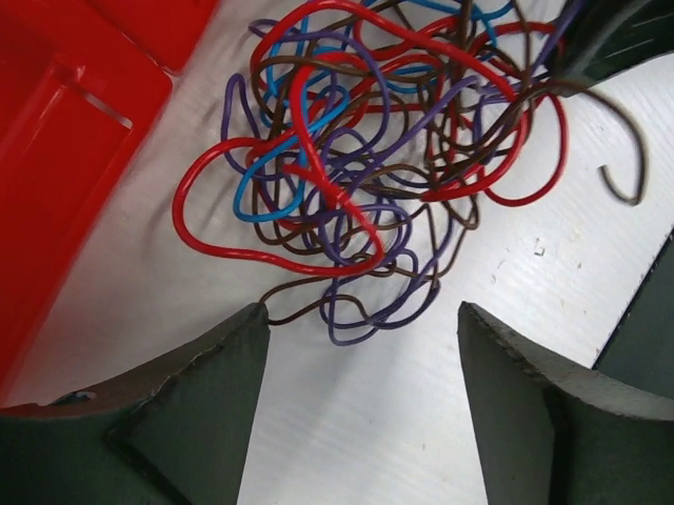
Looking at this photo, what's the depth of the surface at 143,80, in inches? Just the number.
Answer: 4.4
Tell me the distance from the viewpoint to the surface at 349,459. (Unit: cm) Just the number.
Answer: 18.4
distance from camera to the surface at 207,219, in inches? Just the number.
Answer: 6.1
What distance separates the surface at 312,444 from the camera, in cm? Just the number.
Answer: 17.8
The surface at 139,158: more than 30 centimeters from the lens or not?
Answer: no
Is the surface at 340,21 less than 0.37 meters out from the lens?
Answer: yes
